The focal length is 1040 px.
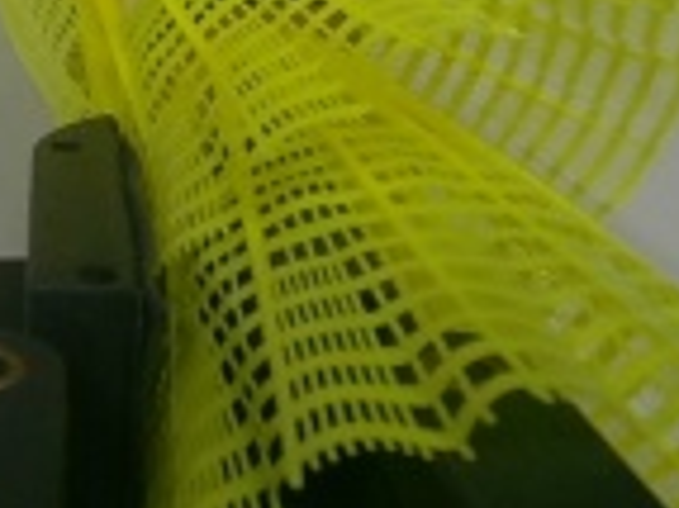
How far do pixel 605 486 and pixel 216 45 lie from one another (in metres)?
0.044

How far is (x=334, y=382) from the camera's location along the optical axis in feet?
0.224

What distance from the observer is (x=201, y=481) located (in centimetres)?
7.2

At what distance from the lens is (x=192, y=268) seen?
2.99 inches

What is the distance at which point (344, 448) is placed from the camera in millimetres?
67

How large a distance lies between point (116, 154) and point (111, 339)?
2.0 centimetres

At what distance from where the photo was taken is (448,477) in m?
0.061

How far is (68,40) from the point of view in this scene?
0.093 m

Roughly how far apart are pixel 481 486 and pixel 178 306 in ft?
0.085

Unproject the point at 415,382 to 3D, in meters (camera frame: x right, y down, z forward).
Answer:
(0.004, 0.008, 0.069)

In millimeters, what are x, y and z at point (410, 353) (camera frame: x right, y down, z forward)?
(4, 6, 68)

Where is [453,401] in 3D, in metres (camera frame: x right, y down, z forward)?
(0.006, 0.009, 0.068)

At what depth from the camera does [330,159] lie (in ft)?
0.257

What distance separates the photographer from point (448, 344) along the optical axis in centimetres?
7.1

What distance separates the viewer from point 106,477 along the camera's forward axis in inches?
2.85
